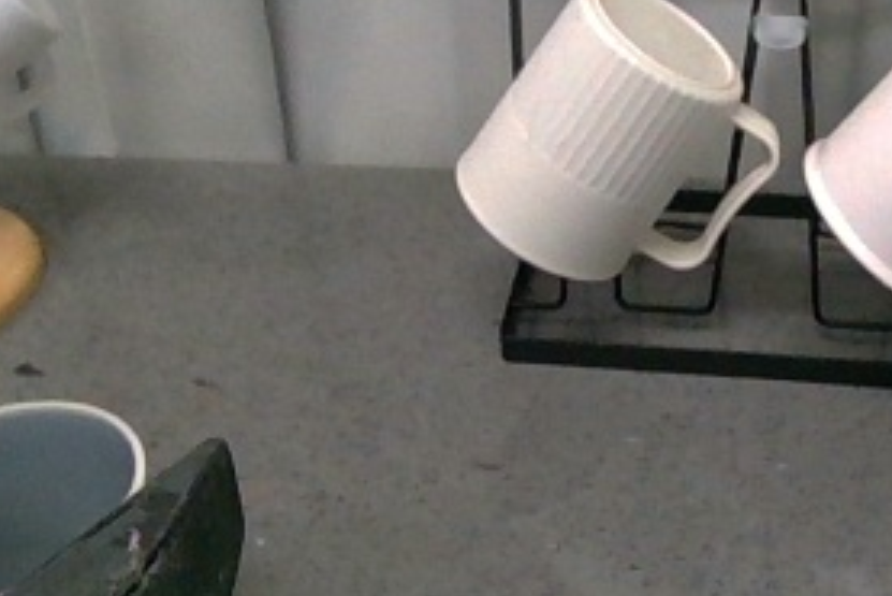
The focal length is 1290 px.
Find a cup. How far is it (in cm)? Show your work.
Location: (623, 104)
Edges: (541, 268), (709, 32)
Apparent size = √((709 - 541)² + (268 - 32)²) = 290 px
Physical size ≈ 11.6 cm
Distance from the camera = focal length · physical size / apparent size = 1290 · 11.6 / 290 = 51.6 cm
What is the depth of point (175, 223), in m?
0.657
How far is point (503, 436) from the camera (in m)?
0.518
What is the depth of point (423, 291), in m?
0.605
